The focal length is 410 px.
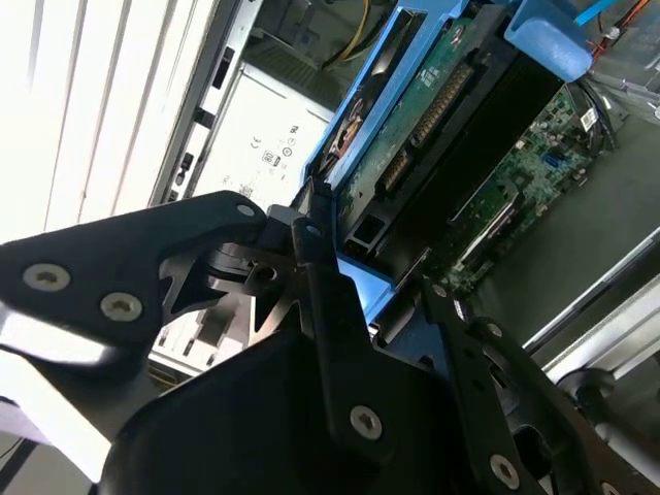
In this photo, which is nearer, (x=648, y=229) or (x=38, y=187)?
(x=648, y=229)

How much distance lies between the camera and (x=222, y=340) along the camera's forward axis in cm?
56.8

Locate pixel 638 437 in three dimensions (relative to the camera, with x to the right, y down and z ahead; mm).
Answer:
(413, 256, 538)

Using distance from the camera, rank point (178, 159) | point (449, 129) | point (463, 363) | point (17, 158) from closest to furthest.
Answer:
point (463, 363)
point (449, 129)
point (178, 159)
point (17, 158)

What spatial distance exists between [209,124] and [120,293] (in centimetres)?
23.4

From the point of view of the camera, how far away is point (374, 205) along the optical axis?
0.126 meters

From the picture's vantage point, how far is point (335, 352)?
0.075 m

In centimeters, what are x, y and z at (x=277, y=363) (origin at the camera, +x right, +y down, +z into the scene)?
(-0.9, 2.2, 7.5)

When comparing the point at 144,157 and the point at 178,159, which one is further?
the point at 144,157

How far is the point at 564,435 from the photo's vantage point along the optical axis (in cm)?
8.9

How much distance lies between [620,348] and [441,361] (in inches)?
24.57

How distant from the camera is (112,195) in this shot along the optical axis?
1.664 ft

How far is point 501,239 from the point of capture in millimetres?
472

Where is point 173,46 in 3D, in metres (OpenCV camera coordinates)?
(-0.157, -0.203, 0.414)

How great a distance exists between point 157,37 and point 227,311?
0.348 metres

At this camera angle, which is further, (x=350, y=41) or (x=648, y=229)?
(x=350, y=41)

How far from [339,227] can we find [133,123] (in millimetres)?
410

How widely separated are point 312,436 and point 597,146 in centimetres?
40.9

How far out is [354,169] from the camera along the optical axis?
15.2cm

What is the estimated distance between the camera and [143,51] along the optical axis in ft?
1.370

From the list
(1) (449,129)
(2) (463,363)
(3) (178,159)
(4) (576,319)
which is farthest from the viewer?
(4) (576,319)

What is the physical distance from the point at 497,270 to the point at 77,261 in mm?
482

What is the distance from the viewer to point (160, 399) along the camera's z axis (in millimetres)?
61
